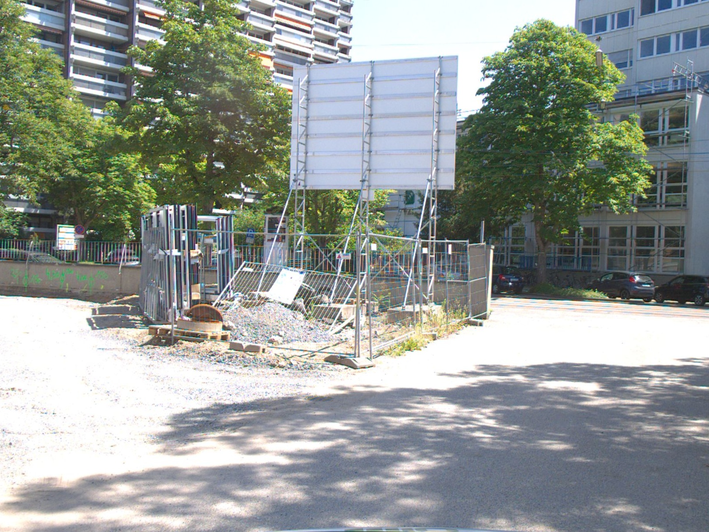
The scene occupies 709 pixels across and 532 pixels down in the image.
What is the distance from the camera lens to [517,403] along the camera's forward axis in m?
8.32

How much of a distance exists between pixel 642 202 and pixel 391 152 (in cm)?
2893

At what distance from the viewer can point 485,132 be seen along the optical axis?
36.9 meters

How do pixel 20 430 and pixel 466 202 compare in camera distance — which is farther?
pixel 466 202

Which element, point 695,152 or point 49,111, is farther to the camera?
point 695,152

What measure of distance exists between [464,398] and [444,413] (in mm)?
1009

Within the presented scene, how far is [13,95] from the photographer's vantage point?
31.7 m

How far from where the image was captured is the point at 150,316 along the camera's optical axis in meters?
15.8

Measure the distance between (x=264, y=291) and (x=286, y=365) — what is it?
1141 cm

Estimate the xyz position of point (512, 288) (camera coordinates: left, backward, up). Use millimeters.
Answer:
(-8441, -38079, -1135)

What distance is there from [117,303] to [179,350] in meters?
11.1

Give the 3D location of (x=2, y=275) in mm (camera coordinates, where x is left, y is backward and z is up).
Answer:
(12633, -25863, -348)

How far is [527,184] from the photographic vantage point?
3609 centimetres

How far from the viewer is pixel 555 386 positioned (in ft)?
31.0

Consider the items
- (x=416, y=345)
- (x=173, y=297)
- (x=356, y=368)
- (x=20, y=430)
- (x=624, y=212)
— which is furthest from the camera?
(x=624, y=212)

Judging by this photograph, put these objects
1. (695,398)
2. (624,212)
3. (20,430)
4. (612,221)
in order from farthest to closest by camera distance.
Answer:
(612,221), (624,212), (695,398), (20,430)

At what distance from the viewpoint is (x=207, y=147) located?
25.6 metres

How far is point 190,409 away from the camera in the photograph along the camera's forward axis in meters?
7.89

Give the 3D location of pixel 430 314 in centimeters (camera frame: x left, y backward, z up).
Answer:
(-189, -1782, -115)

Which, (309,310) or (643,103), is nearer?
(309,310)

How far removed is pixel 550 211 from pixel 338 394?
3505cm

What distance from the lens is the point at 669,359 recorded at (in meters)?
12.3

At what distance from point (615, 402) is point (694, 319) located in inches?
692
